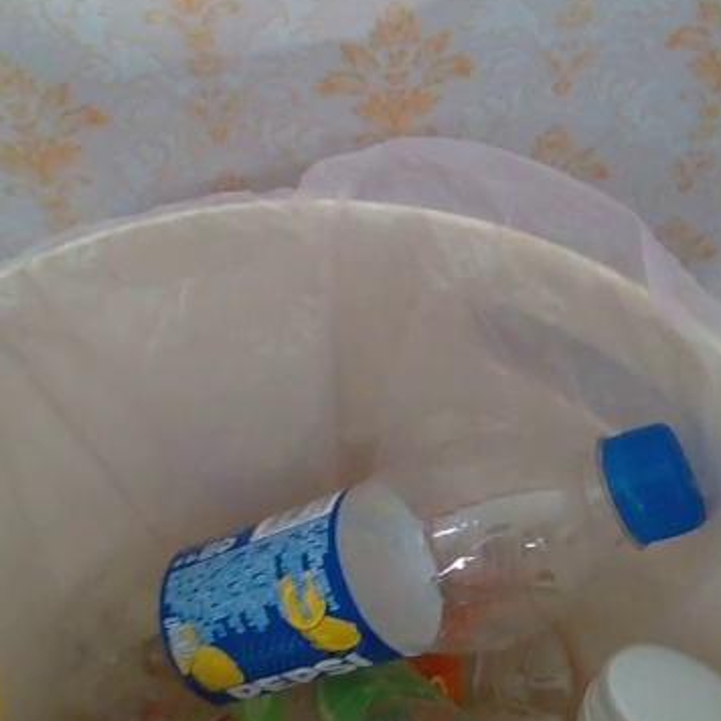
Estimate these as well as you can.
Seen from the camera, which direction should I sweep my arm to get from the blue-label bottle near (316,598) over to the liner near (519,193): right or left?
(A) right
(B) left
(A) right
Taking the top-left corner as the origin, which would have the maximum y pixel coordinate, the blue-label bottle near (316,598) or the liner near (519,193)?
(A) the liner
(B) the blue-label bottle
(B) the blue-label bottle
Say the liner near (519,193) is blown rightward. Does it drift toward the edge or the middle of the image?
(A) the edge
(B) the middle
(A) the edge
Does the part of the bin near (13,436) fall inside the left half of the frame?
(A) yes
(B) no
(A) yes
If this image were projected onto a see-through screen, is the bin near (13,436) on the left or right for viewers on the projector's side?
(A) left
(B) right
(A) left
